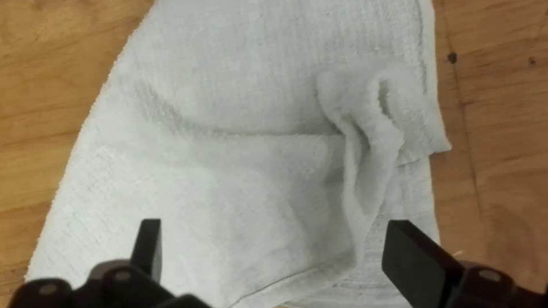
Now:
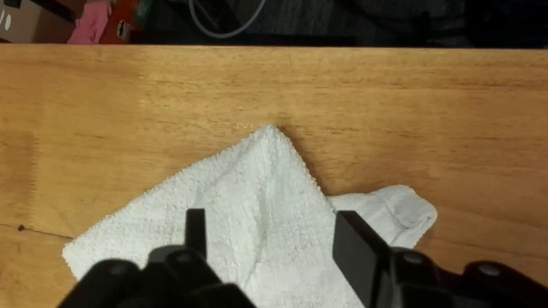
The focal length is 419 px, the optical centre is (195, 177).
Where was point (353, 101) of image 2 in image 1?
out of view
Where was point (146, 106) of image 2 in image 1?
out of view
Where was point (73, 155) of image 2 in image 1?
out of view
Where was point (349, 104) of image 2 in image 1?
out of view
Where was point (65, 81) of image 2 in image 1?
out of view
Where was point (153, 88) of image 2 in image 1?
out of view
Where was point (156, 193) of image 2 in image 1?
out of view
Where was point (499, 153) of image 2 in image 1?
out of view
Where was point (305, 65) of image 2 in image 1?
out of view
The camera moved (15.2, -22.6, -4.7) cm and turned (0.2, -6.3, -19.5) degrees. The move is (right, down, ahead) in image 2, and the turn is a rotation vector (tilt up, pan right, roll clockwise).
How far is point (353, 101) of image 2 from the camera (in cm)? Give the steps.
Same point in image 1: out of view, so can't triangulate
Depth by eye: about 24.9 cm
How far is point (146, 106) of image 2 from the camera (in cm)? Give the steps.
Same point in image 1: out of view, so can't triangulate
Depth by eye: about 29.3 cm
